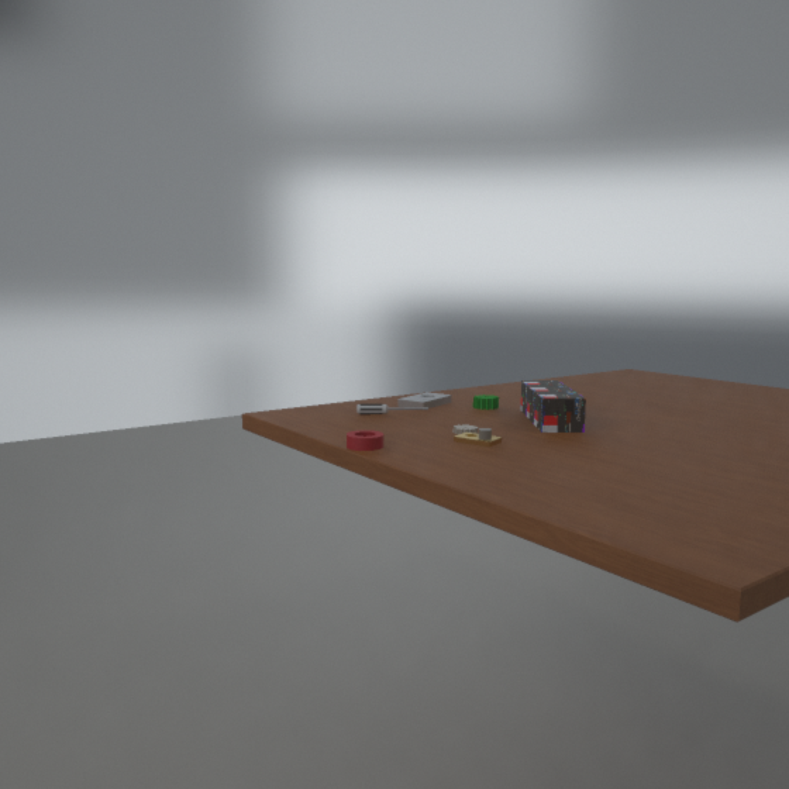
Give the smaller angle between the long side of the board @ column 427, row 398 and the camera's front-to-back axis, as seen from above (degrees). 36 deg
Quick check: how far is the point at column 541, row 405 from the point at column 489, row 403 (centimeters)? 21.2 cm
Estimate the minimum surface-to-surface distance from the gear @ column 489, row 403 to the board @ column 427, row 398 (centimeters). 5.7 cm
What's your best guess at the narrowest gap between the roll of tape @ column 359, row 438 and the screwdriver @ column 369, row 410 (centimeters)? 21.5 cm
